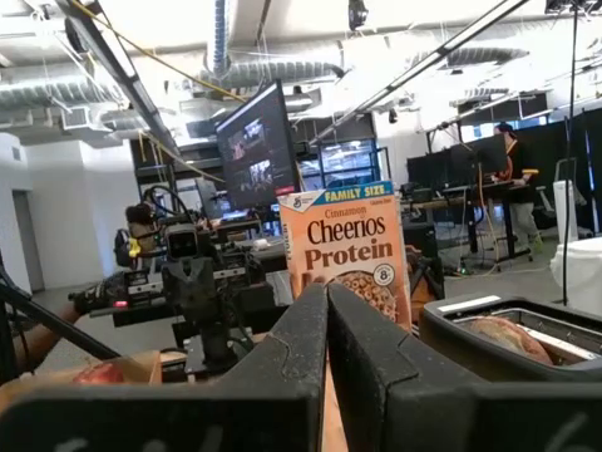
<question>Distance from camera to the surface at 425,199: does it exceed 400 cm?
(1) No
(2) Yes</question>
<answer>2</answer>
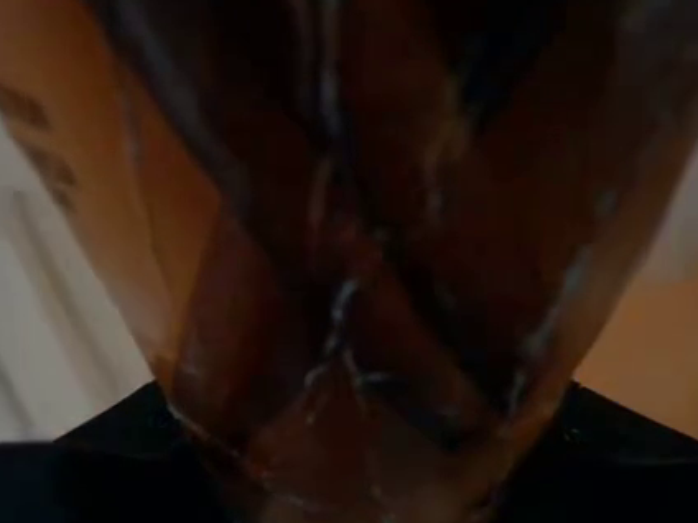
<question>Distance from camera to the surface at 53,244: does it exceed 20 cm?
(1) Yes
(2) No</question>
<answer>1</answer>
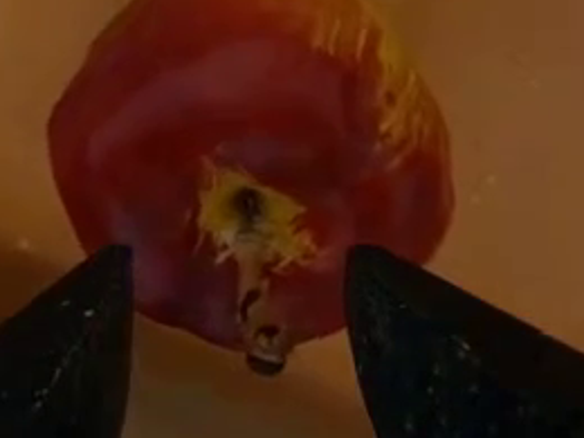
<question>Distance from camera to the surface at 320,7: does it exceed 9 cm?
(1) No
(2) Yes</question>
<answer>2</answer>
